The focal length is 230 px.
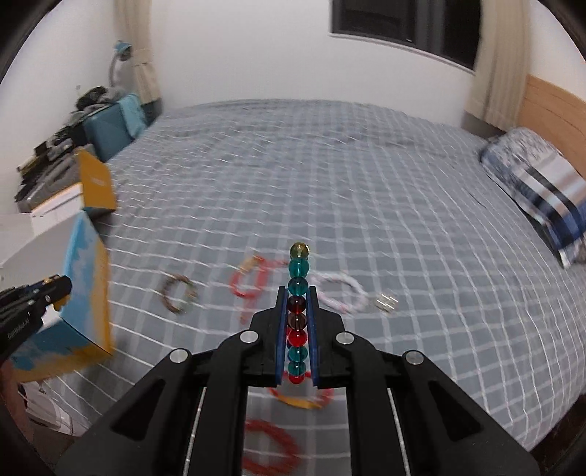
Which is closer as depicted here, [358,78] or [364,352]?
[364,352]

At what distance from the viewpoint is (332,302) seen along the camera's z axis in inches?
11.60

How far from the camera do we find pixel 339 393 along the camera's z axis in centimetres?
21.1

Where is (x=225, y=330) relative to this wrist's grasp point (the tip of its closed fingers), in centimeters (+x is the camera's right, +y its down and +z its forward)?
(-9.6, 8.2, 13.5)

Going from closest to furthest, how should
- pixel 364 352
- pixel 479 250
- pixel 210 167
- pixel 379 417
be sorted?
pixel 379 417 < pixel 364 352 < pixel 479 250 < pixel 210 167

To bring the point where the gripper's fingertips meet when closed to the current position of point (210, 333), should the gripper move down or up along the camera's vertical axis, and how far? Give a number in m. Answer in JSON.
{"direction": "down", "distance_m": 0.089}

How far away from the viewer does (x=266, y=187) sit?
0.524 m

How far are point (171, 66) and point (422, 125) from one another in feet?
4.439

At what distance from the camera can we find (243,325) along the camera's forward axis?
26.9 cm

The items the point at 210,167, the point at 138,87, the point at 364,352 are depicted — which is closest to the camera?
the point at 364,352

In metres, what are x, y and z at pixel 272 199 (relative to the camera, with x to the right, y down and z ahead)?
(-0.056, -0.084, 0.481)

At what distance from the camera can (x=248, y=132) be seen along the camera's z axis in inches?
31.59

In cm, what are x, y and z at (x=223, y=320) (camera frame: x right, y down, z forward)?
(-10.0, 10.9, 27.4)

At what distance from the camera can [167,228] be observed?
0.397m

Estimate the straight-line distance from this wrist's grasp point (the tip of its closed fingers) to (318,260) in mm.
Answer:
225

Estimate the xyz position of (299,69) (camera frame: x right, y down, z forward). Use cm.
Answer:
(0.5, -81.3, 86.7)

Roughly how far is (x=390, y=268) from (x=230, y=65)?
45.82 inches

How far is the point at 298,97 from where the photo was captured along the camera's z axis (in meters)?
0.970

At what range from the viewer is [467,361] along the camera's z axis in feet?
0.716

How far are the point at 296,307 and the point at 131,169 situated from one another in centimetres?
83.8

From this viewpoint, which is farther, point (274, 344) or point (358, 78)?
point (358, 78)

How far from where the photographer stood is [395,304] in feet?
0.971

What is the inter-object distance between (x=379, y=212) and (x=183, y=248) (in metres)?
0.397

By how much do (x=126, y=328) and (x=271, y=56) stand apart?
3.847 feet

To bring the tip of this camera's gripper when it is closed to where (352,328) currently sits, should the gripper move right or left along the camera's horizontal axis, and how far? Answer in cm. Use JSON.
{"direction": "right", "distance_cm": 6.8}

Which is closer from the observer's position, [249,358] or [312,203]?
[249,358]

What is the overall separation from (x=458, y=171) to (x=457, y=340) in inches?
26.92
